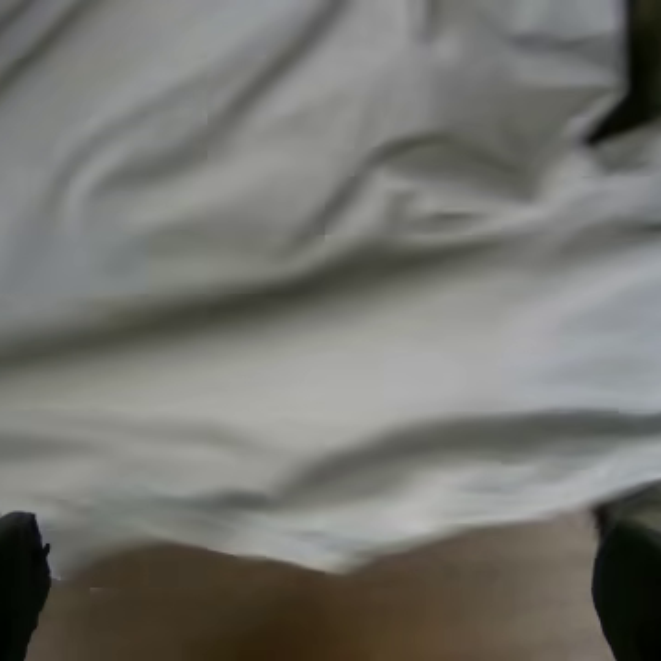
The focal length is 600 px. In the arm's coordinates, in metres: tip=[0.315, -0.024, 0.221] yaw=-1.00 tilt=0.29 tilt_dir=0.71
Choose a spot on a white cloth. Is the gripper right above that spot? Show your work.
White cloth: at (291, 313)
Going straight down, the gripper lands at: (339, 333)
Gap right in the picture ≈ -0.026 m
Gap up in the picture ≈ 0.011 m
Picture right, in the arm's axes = (cos(yaw), sin(yaw)) = (cos(-1.00), sin(-1.00)) = (0.540, -0.841)
Picture up, in the arm's axes = (-sin(yaw), cos(yaw)) = (0.841, 0.540)
Move = gap right × picture right + gap up × picture up = -0.026 × (0.540, -0.841) + 0.011 × (0.841, 0.540) = (-0.005, 0.028) m
Target = tip + move = (0.315, -0.024) + (-0.005, 0.028) = (0.310, 0.004) m
Distance to move = √((-0.005)² + 0.028²) = 0.028 m
Lined up (within 0.02 m)? 0.028 ≥ 0.02, so no
